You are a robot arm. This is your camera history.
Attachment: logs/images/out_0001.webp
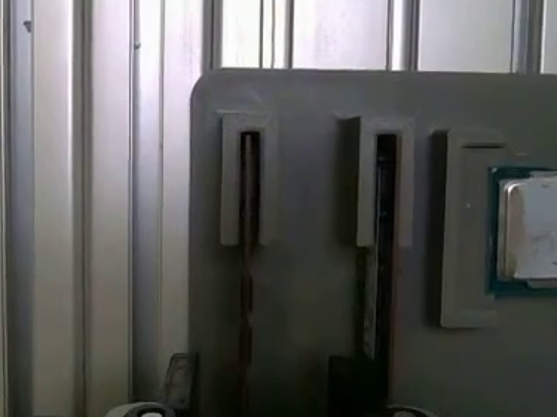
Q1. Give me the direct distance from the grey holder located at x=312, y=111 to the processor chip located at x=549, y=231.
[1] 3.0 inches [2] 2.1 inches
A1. 1

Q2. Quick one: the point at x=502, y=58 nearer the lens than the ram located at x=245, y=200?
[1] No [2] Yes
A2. 1

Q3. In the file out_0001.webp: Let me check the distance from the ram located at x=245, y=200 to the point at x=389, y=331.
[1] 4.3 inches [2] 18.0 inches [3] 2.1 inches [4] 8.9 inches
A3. 3

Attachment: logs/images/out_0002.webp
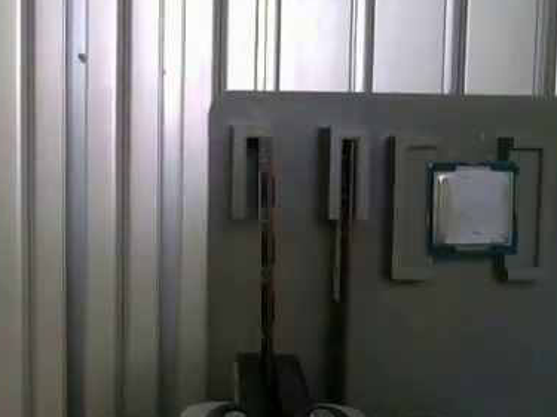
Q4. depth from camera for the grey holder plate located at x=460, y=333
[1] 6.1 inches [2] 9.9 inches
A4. 2

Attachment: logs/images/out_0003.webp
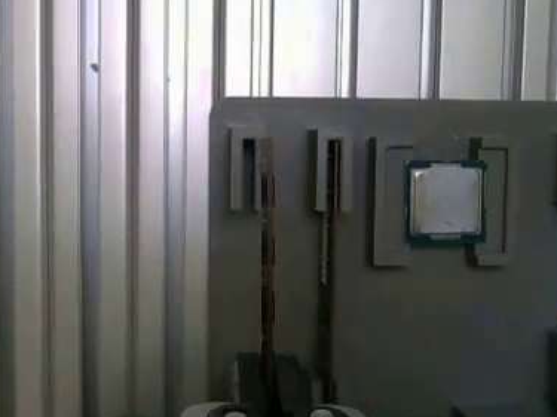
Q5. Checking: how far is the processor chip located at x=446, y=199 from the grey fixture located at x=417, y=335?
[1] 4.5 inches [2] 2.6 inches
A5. 2

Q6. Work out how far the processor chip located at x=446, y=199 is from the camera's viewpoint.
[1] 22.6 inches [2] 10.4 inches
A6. 2

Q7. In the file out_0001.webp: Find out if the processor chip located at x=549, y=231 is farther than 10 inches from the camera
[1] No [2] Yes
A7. 1

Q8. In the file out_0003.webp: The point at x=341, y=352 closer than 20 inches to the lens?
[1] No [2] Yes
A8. 2

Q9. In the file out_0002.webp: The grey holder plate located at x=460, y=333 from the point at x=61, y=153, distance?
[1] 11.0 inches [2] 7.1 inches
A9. 2

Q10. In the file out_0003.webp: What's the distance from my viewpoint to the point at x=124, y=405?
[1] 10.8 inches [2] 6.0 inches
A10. 1

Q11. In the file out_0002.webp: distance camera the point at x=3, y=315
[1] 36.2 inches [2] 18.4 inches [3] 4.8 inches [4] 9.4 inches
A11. 4

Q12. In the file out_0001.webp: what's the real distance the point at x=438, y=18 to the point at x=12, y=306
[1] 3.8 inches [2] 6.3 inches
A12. 2

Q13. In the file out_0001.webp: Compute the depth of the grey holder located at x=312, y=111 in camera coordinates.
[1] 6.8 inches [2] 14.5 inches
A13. 1

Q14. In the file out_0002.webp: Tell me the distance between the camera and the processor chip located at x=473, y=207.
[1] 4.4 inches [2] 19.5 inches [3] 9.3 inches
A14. 3

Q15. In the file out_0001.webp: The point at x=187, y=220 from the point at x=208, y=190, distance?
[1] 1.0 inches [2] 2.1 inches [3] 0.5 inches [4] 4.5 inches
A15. 3

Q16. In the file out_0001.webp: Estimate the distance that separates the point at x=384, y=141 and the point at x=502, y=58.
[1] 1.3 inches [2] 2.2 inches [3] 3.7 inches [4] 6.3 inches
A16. 2

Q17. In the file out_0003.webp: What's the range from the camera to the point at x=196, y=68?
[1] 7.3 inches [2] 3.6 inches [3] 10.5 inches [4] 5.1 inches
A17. 3

